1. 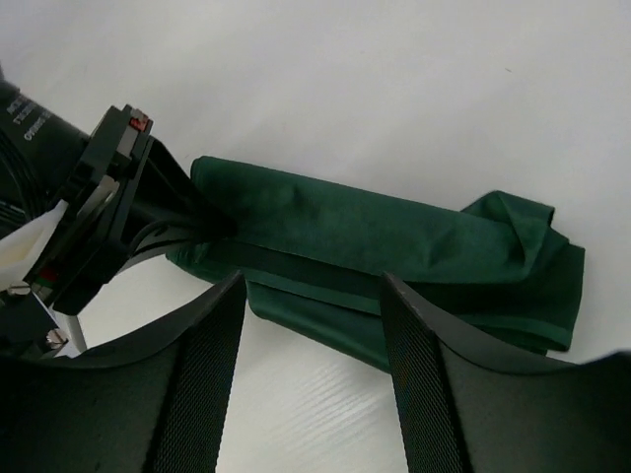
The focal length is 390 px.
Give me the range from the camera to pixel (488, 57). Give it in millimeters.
248 millimetres

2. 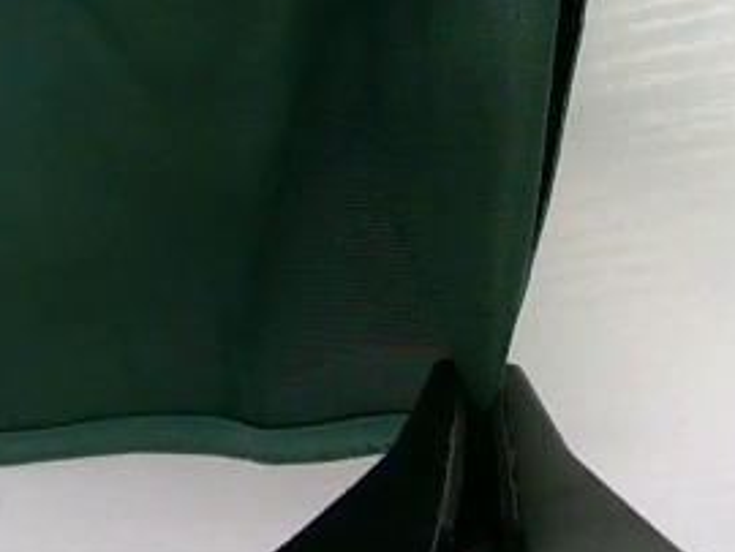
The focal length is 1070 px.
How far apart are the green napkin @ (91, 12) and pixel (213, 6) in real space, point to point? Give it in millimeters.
21 millimetres

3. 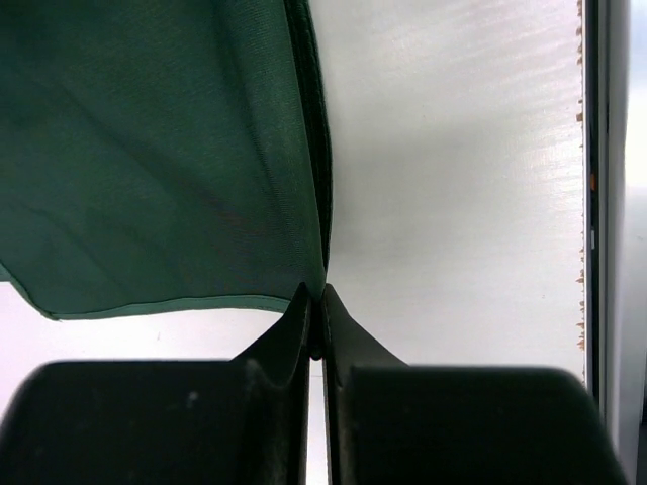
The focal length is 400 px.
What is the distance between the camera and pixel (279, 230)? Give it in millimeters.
166 millimetres

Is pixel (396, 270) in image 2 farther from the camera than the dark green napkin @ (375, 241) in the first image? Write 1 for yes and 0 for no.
0

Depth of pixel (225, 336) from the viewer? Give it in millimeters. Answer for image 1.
118 millimetres

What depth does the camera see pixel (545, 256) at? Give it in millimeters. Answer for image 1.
200 millimetres

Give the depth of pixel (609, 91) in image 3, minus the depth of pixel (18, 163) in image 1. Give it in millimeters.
-40 millimetres

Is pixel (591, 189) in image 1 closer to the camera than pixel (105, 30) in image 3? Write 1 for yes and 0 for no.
0

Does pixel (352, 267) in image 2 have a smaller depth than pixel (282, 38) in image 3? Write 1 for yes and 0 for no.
0

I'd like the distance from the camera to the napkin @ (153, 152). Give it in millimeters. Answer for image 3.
165 millimetres

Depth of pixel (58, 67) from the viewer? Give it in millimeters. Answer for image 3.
155 millimetres

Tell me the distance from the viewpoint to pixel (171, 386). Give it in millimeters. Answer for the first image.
76 millimetres

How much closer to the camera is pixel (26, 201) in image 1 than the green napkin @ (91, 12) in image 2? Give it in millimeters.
31 millimetres

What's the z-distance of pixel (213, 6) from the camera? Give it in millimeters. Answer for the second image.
186 millimetres

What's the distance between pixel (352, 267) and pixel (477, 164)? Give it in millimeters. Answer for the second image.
35 millimetres

